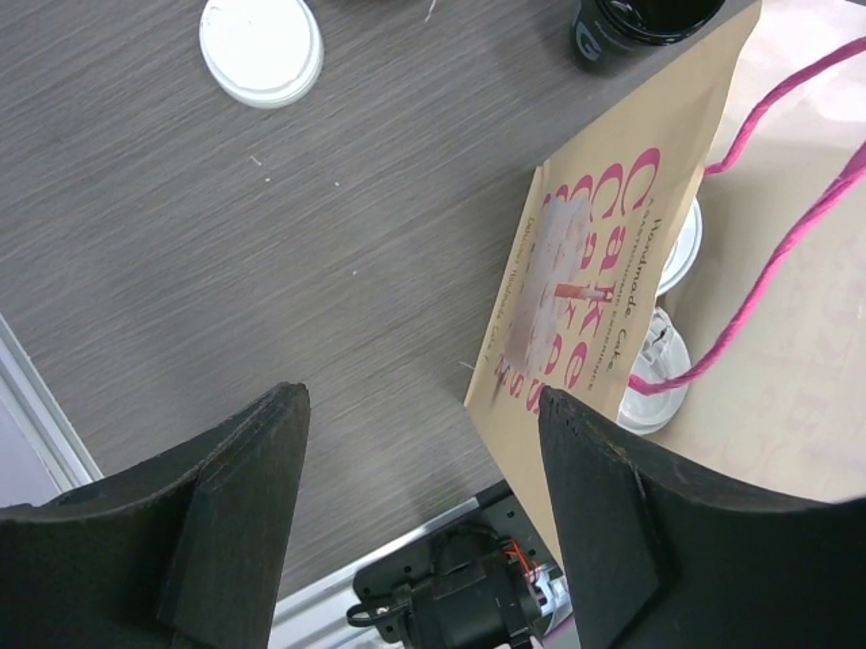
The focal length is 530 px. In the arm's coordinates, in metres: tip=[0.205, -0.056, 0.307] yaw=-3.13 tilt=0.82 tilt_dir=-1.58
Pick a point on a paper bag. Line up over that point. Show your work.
Paper bag: at (614, 192)
Where the gripper would land: (416, 327)
Gap right in the image ≈ 0.091 m
Gap up in the image ≈ 0.075 m
Image right, in the arm's axes = (cos(yaw), sin(yaw)) = (cos(-3.13), sin(-3.13)) = (-1.000, -0.012)
Image up, in the arm's axes = (-sin(yaw), cos(yaw)) = (0.012, -1.000)
Move = gap right · image right + gap up · image up = 0.091 · (-1.000, -0.012) + 0.075 · (0.012, -1.000) = (-0.090, -0.076) m
Target = tip + move = (0.205, -0.056) + (-0.090, -0.076) = (0.115, -0.132) m
Length of the move = √((-0.090)² + (-0.076)²) = 0.118 m
Already lined up (within 0.02 m)? 0.118 ≥ 0.02, so no
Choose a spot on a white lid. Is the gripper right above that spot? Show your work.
White lid: at (663, 358)
Where the gripper would land: (416, 327)
Gap right in the image ≈ 0.162 m
Gap up in the image ≈ -0.015 m
Image right, in the arm's axes = (cos(yaw), sin(yaw)) = (cos(-3.13), sin(-3.13)) = (-1.000, -0.012)
Image up, in the arm's axes = (-sin(yaw), cos(yaw)) = (0.012, -1.000)
Move = gap right · image right + gap up · image up = 0.162 · (-1.000, -0.012) + (-0.015) · (0.012, -1.000) = (-0.162, 0.013) m
Target = tip + move = (0.205, -0.056) + (-0.162, 0.013) = (0.043, -0.043) m
Length of the move = √((-0.162)² + 0.013²) = 0.163 m
Lined up (within 0.02 m)? 0.163 ≥ 0.02, so no
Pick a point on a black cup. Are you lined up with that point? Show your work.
Black cup: at (614, 33)
Where the gripper would land: (416, 327)
Gap right in the image ≈ 0.130 m
Gap up in the image ≈ 0.202 m
Image right, in the arm's axes = (cos(yaw), sin(yaw)) = (cos(-3.13), sin(-3.13)) = (-1.000, -0.012)
Image up, in the arm's axes = (-sin(yaw), cos(yaw)) = (0.012, -1.000)
Move = gap right · image right + gap up · image up = 0.130 · (-1.000, -0.012) + 0.202 · (0.012, -1.000) = (-0.128, -0.204) m
Target = tip + move = (0.205, -0.056) + (-0.128, -0.204) = (0.077, -0.260) m
Length of the move = √((-0.128)² + (-0.204)²) = 0.241 m
Lined up (within 0.02 m)? 0.241 ≥ 0.02, so no
